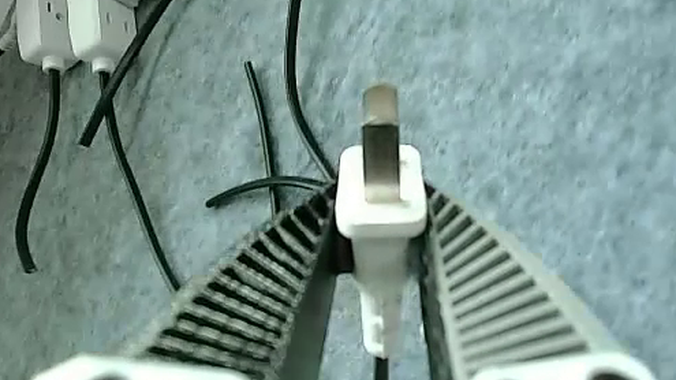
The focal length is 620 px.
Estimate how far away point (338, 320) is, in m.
0.223
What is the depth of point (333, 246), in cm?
11.5
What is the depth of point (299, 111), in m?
0.251
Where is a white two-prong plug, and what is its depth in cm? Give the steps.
Position in the image: (380, 179)
Edge pixels: (336, 221), (425, 221)
Apparent span = 425 - 336 = 89 px
Physical span: about 1.6 cm
Distance = focal length * physical span / apparent span = 620 * 1.6 / 89 = 11.1 cm
